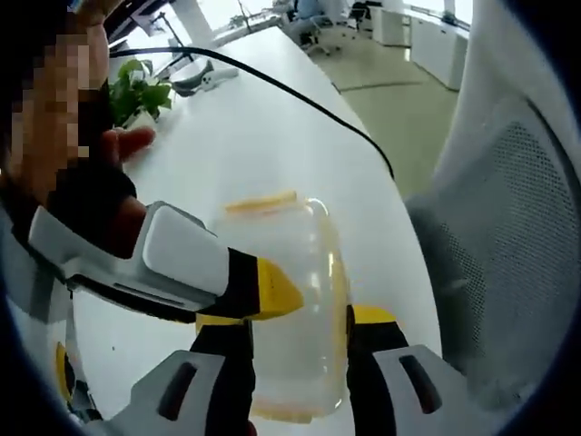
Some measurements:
foreground pick, point (344,357) vs point (392,333): point (392,333)
camera range to point (281,344) (m): 0.174
point (231,245) depth from viewpoint (m): 0.233
